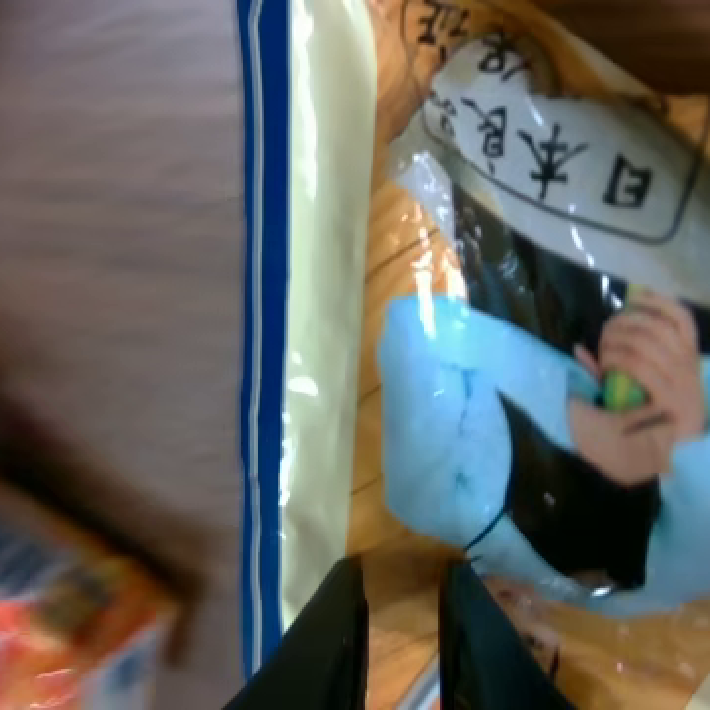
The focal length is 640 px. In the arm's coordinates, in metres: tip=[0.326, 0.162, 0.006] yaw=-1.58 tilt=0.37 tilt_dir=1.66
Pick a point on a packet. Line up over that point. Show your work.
Packet: pixel (568, 375)
Going straight down, the gripper lands at: (401, 587)
Gap right in the image ≈ 0.020 m
Gap up in the image ≈ 0.037 m
Image right, in the arm's axes = (cos(yaw), sin(yaw)) = (cos(-1.58), sin(-1.58)) = (-0.009, -1.000)
Image up, in the arm's axes = (-sin(yaw), cos(yaw)) = (1.000, -0.009)
Move = gap right · image right + gap up · image up = 0.020 · (-0.009, -1.000) + 0.037 · (1.000, -0.009) = (0.037, -0.020) m
New position = tip + move = (0.326, 0.162) + (0.037, -0.020) = (0.363, 0.142) m
Distance to move = √(0.037² + (-0.020)²) = 0.042 m
Lined up before the move (within 0.02 m)? 0.042 ≥ 0.02, so no
